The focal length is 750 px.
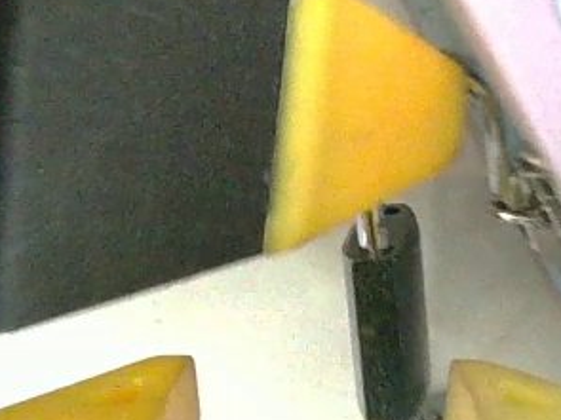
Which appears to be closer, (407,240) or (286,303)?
(407,240)

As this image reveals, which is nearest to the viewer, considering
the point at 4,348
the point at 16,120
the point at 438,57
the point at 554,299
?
the point at 16,120

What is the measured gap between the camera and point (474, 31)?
9.8cm

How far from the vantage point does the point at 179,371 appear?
8.9cm

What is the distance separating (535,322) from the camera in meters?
0.162

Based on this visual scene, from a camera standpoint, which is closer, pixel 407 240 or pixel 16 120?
pixel 16 120

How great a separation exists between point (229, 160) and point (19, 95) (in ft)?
0.082

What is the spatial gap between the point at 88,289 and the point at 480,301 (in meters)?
0.100

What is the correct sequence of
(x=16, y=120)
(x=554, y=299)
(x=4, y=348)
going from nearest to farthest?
(x=16, y=120) < (x=554, y=299) < (x=4, y=348)

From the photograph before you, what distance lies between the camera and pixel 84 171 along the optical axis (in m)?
0.087

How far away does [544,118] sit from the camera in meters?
0.093

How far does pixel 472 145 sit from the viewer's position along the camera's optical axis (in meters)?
0.167

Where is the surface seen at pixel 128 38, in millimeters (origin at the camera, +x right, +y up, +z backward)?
(-17, 20, -85)

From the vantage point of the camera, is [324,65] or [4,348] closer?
[324,65]

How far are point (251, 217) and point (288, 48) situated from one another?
0.021 metres

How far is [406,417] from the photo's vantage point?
0.125 metres

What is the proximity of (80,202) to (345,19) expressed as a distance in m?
0.039

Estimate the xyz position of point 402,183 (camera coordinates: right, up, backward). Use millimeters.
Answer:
(17, 4, -106)

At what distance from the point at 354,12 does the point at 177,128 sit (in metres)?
0.026

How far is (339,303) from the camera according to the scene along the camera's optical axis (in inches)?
6.72

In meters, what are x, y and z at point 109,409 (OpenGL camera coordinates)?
(-0.017, -0.020, -0.080)

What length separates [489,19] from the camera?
9.5cm
